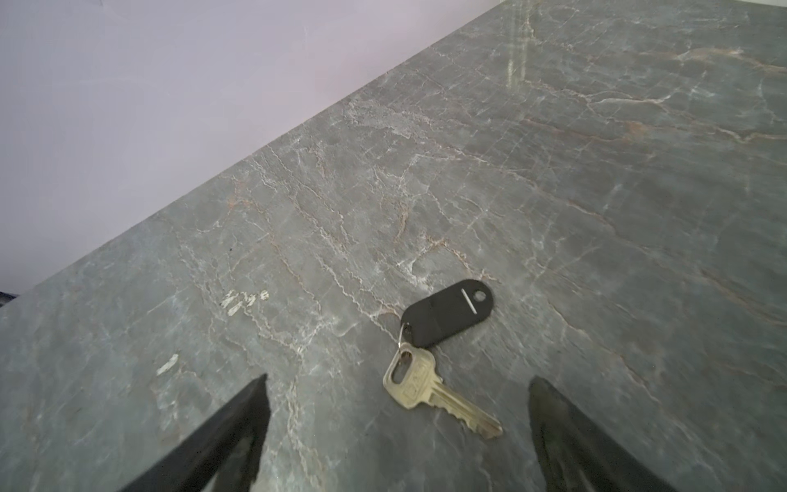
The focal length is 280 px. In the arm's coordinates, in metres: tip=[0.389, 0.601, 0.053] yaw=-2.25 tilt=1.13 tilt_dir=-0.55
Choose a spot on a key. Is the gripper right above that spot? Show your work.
Key: pixel (419, 392)
Where the gripper would land: (416, 408)
Gap right in the image ≈ 0.001 m
Gap up in the image ≈ 0.006 m
Image right, in the arm's axes = (cos(yaw), sin(yaw)) = (cos(-2.25), sin(-2.25)) = (-0.628, -0.778)
Image up, in the arm's axes = (-sin(yaw), cos(yaw)) = (0.778, -0.628)
Move = gap right × image right + gap up × image up = 0.001 × (-0.628, -0.778) + 0.006 × (0.778, -0.628) = (0.004, -0.005) m
Goal = tip + move = (0.389, 0.601) + (0.004, -0.005) = (0.393, 0.596) m
Length of the move = √(0.004² + (-0.005)²) = 0.006 m
Lined up (within 0.02 m)? 0.006 < 0.02, so yes
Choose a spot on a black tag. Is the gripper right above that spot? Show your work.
Black tag: pixel (447, 310)
Where the gripper would land: (416, 408)
Gap right in the image ≈ 0.018 m
Gap up in the image ≈ 0.039 m
Image right, in the arm's axes = (cos(yaw), sin(yaw)) = (cos(-2.25), sin(-2.25)) = (-0.628, -0.778)
Image up, in the arm's axes = (-sin(yaw), cos(yaw)) = (0.778, -0.628)
Move = gap right × image right + gap up × image up = 0.018 × (-0.628, -0.778) + 0.039 × (0.778, -0.628) = (0.019, -0.038) m
Goal = tip + move = (0.389, 0.601) + (0.019, -0.038) = (0.408, 0.563) m
Length of the move = √(0.019² + (-0.038)²) = 0.042 m
Lined up (within 0.02 m)? 0.042 ≥ 0.02, so no
